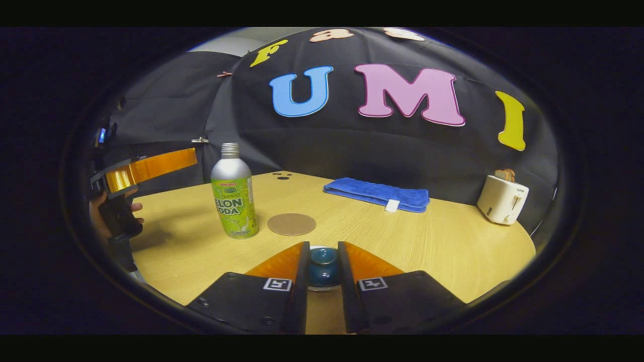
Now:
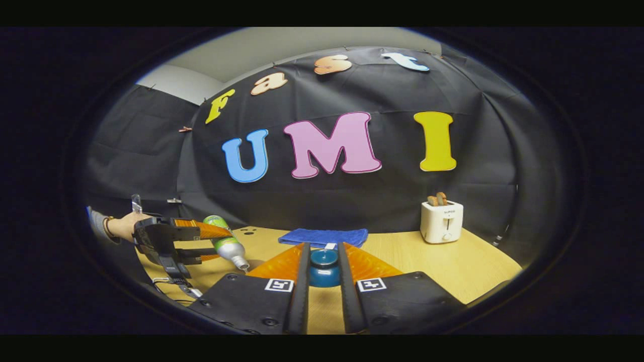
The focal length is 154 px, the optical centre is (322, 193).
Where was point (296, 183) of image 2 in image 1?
[361, 122]
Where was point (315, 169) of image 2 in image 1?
[390, 109]
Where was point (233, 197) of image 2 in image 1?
[273, 135]
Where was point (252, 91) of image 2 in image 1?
[311, 39]
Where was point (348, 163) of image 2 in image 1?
[430, 111]
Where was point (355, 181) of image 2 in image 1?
[432, 134]
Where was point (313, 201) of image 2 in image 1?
[378, 146]
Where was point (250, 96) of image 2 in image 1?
[308, 42]
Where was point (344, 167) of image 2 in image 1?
[425, 113]
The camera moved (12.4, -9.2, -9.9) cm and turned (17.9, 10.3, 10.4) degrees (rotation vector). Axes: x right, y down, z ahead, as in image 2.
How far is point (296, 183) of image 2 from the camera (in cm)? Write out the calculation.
Same point in image 1: (361, 122)
Lens distortion: too large to triangulate
Depth ≈ 66.2 cm
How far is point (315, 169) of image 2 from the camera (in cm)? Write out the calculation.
Same point in image 1: (390, 109)
Lens distortion: too large to triangulate
Depth ≈ 60.8 cm
